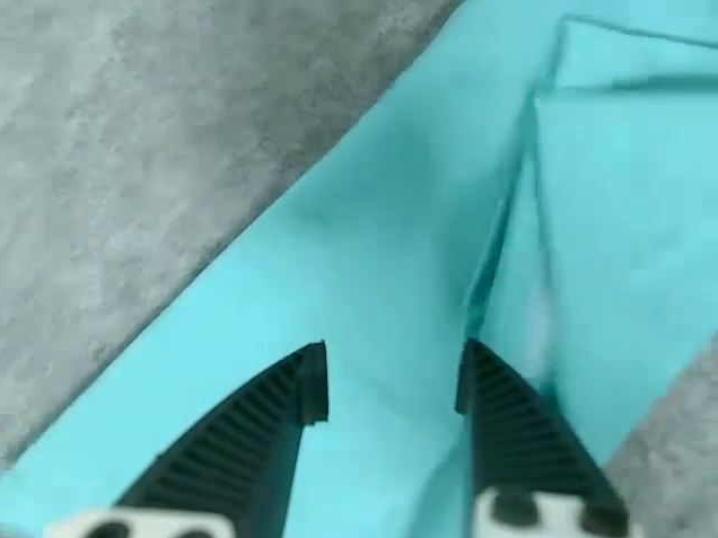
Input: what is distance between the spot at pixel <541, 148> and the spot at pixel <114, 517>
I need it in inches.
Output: roughly 5.8 in
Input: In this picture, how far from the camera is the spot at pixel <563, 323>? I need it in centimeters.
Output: Close to 17.4 cm.
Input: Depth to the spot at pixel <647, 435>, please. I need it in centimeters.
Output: About 18.1 cm.
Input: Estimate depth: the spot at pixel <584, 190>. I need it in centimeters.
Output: Roughly 16.4 cm from the viewpoint.
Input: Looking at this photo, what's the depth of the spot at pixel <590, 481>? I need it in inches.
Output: Close to 3.2 in.
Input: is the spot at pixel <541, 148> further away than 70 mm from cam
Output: yes
